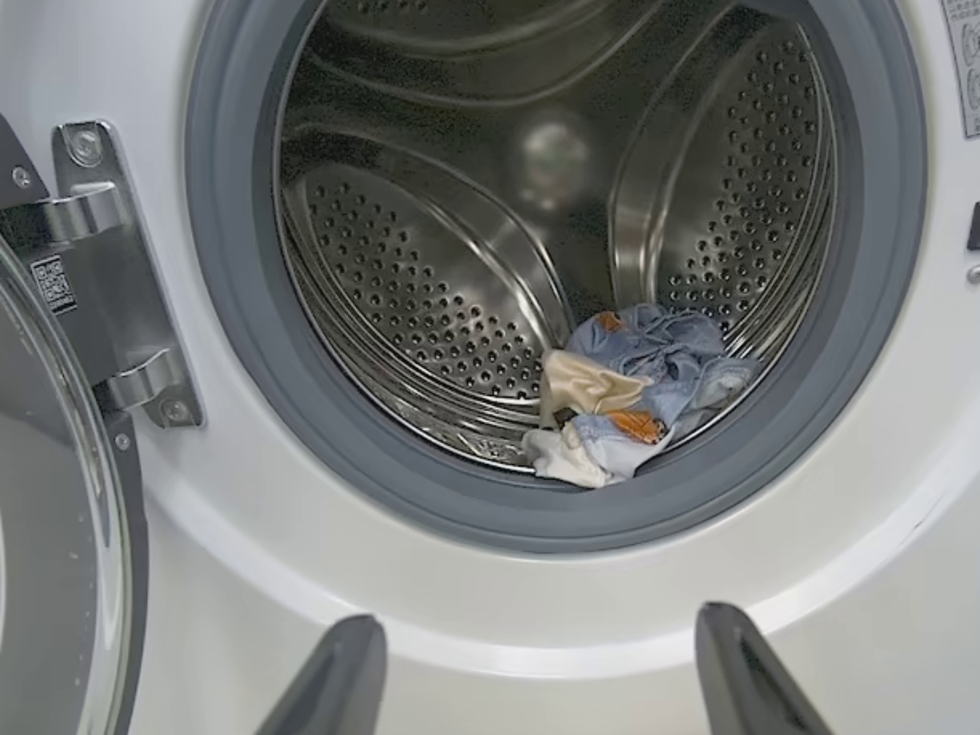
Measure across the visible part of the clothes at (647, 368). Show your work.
Actual size ≈ 15.0 cm
Edges: (530, 455), (713, 320)
Size in pixels = √((713 - 530)² + (455 - 320)²) = 227 px
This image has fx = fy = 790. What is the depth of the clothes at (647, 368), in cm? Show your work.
Depth = focal length × actual size / size in pixels = 790 × 15.0 / 227 = 52.2 cm
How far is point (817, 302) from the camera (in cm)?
38.9
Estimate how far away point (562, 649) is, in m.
0.467
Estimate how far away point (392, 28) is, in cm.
56.3
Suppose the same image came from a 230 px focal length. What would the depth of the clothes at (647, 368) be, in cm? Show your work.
Depth = focal length × actual size / size in pixels = 230 × 15.0 / 227 = 15.2 cm
